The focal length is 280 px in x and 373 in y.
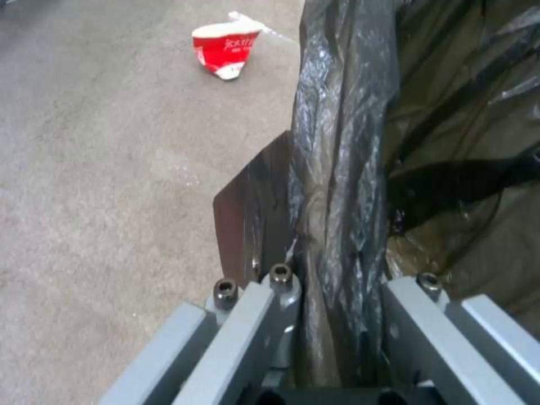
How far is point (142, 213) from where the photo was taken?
43.1 centimetres

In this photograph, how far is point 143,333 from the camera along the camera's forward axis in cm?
36.0

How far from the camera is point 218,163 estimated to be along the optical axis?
0.514 m

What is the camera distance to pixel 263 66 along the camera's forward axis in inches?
26.21

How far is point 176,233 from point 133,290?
0.087 meters

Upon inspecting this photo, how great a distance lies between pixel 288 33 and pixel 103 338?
2.219ft

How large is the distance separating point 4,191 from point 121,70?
252 mm

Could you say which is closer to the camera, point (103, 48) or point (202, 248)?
point (202, 248)

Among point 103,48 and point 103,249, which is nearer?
point 103,249

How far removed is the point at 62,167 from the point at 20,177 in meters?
0.051

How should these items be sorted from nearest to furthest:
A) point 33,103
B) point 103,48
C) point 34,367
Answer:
point 34,367
point 33,103
point 103,48

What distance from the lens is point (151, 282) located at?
390 mm

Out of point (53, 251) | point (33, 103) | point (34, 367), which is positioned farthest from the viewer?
point (33, 103)

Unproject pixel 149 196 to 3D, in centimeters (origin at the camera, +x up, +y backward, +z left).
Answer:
(1.1, -44.7, 19.8)

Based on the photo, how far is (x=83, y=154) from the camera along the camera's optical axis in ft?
1.444

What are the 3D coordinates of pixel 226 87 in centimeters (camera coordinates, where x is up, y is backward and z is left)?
(19.3, -60.1, 9.8)

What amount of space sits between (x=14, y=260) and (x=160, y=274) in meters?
0.179

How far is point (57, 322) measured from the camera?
1.111ft

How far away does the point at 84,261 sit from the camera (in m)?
0.376

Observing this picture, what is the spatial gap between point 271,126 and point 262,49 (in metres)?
0.197

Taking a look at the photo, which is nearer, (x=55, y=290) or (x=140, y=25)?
(x=55, y=290)

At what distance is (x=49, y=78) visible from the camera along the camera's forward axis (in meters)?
0.481

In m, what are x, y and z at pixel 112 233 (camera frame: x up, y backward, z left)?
(-0.030, -0.404, 0.234)
